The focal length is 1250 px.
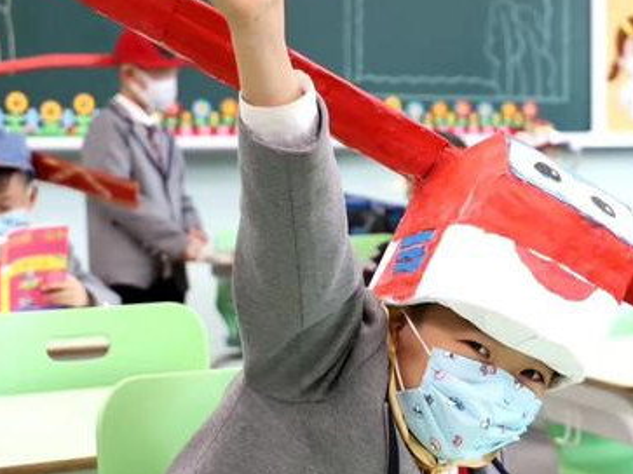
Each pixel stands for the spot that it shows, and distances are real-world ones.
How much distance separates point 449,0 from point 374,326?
463 centimetres

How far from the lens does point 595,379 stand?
2290mm

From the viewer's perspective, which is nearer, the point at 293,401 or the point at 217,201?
the point at 293,401

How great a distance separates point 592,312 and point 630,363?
1.39 metres

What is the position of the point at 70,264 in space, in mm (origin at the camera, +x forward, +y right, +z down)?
(3083, -592, 66)

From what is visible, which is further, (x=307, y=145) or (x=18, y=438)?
(x=18, y=438)

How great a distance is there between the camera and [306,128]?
1.02 meters

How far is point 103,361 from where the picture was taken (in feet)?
7.91

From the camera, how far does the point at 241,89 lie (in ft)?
3.34

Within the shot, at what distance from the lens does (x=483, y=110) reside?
5.71 meters

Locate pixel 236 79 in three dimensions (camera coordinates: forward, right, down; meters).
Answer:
(1.07, -0.07, -0.13)

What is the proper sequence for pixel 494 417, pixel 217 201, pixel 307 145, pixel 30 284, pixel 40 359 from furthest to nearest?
pixel 217 201 → pixel 30 284 → pixel 40 359 → pixel 494 417 → pixel 307 145

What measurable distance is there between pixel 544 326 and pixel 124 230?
3008mm

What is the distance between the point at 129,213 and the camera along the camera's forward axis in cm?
394

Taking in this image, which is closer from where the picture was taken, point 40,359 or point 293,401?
point 293,401

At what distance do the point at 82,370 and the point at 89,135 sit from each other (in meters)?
1.74

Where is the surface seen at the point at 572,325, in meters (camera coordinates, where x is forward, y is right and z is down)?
(1.13, 0.23, 0.08)

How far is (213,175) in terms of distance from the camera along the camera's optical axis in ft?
17.6

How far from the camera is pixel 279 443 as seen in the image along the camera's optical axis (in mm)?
1170

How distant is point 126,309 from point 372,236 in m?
2.04

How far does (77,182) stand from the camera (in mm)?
3355

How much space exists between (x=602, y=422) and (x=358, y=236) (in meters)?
2.16

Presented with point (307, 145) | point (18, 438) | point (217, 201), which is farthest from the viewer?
point (217, 201)
